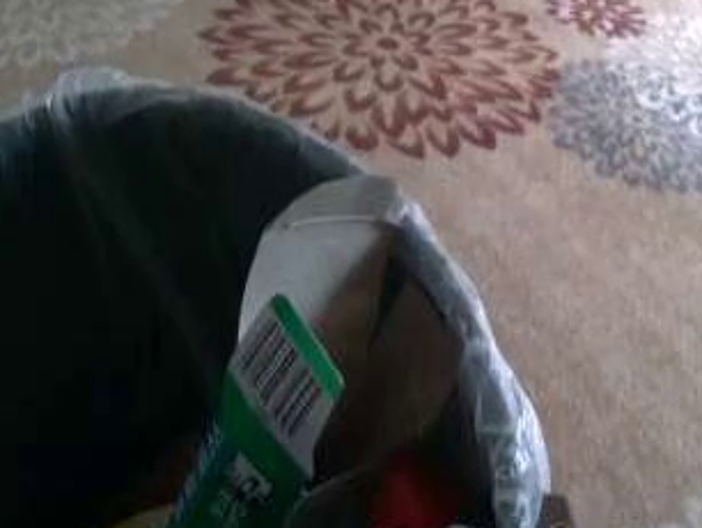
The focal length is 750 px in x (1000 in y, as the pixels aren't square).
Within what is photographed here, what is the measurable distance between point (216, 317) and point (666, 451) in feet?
1.789

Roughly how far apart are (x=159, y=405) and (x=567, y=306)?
24.12 inches

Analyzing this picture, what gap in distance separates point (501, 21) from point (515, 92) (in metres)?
0.227

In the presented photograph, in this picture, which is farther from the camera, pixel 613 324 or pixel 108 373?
pixel 613 324

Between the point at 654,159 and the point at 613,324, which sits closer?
the point at 613,324

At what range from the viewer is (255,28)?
1236 mm

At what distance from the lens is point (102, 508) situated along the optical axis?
0.272 metres

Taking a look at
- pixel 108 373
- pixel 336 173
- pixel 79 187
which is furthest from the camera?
pixel 108 373

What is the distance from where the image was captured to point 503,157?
100.3cm

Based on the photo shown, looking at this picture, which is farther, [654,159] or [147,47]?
[147,47]

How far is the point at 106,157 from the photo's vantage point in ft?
0.745

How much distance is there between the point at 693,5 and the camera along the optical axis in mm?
1452

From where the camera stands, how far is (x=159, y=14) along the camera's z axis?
1250 millimetres

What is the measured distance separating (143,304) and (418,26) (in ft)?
3.629

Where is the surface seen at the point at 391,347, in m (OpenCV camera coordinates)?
(0.011, 0.016, 0.197)

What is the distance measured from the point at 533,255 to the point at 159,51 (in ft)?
2.046

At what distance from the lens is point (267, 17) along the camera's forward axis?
1.267m

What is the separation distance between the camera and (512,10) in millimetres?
1359

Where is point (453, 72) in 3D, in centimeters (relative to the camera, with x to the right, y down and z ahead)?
(16.4, -22.7, 117.3)

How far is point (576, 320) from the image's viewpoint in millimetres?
778

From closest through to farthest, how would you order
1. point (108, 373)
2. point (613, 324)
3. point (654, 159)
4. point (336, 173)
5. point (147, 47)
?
point (336, 173)
point (108, 373)
point (613, 324)
point (654, 159)
point (147, 47)

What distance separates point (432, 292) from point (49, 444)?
0.142 m

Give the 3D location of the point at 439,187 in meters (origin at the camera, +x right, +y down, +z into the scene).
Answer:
(0.114, -0.073, 0.942)
